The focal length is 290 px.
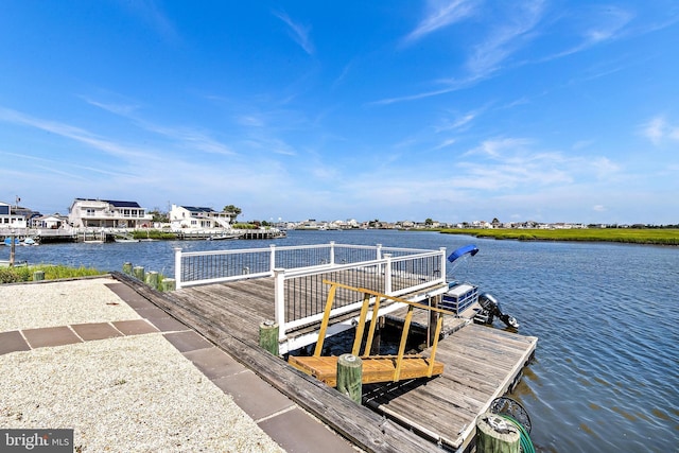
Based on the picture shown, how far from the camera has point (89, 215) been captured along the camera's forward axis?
193ft

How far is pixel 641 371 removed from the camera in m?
8.56

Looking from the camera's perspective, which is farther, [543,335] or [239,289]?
[543,335]

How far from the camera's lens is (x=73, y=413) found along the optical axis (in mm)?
3045

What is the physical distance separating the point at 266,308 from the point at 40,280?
8.49 metres

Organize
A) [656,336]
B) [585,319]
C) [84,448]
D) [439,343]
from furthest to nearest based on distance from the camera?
[585,319] > [656,336] > [439,343] > [84,448]

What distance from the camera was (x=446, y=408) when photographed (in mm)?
5875

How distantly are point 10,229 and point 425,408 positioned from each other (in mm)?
68714

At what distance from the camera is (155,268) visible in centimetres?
2550

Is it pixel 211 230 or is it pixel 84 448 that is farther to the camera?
pixel 211 230

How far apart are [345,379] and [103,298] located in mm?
7491

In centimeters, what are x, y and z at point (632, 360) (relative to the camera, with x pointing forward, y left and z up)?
(930, -938, -428)

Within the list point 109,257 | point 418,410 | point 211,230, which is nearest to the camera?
point 418,410

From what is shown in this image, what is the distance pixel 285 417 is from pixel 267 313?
3.77 m

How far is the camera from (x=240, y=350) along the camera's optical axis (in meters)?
4.52

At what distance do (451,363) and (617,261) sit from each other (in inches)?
1487

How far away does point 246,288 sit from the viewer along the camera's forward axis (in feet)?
29.8

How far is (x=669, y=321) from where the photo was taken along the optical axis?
12750 mm

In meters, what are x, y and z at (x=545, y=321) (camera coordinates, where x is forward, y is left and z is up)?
(12.88, -9.15, -4.23)

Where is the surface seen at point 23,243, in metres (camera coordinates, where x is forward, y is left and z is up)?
(41.97, 45.58, -2.45)

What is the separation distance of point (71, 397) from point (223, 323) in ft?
9.41

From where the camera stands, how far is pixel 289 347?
5.52 meters

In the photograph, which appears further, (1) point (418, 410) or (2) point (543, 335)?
(2) point (543, 335)
